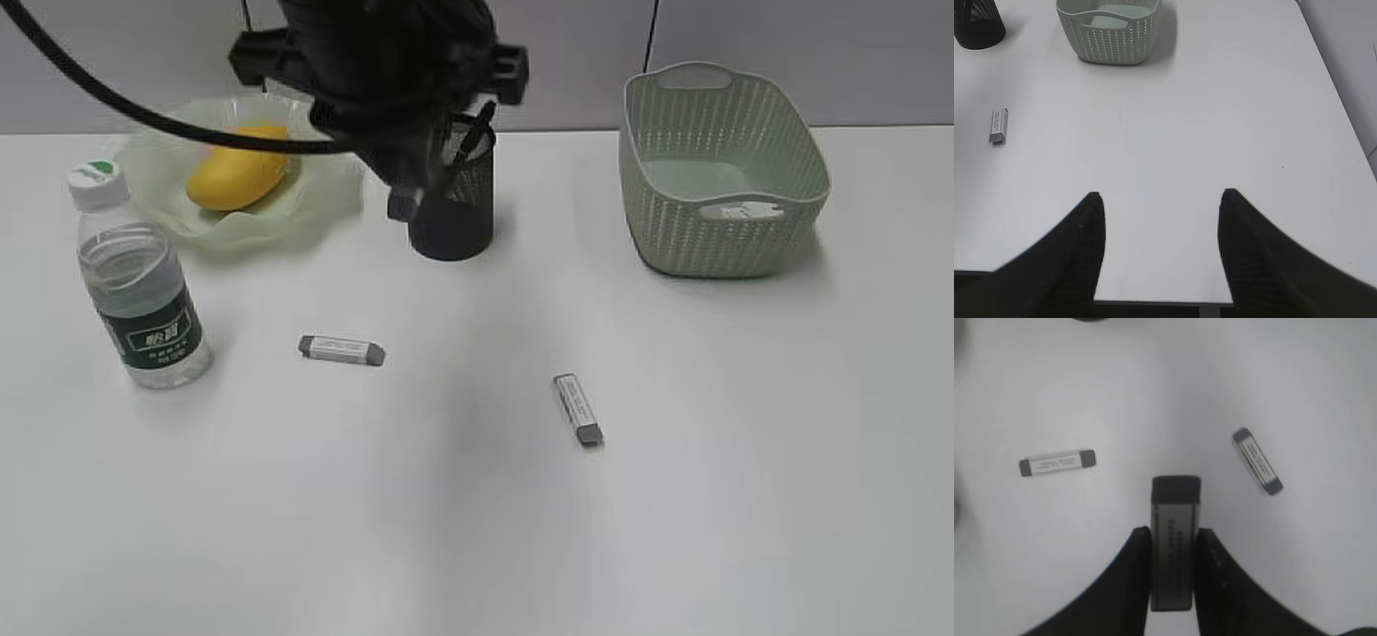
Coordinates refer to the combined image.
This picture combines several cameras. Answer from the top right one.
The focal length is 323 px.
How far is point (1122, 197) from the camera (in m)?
0.371
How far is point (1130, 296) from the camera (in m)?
0.308
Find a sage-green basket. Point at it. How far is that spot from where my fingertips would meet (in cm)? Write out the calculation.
Where the fingertips would meet: at (1163, 215), depth ~ 12.1 cm
Sage-green basket: at (1109, 29), depth ~ 45.6 cm
Forward = object depth - fingertip depth = 45.6 - 12.1 = 33.5 cm
Right of the fingertips ~ -7.9 cm
Down from the fingertips ~ -18.9 cm
Straight-line distance = sqrt(forward**2 + right**2 + down**2) = sqrt(33.5**2 + (-7.9)**2 + (-18.9)**2) = 39.3 cm
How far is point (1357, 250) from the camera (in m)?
0.342
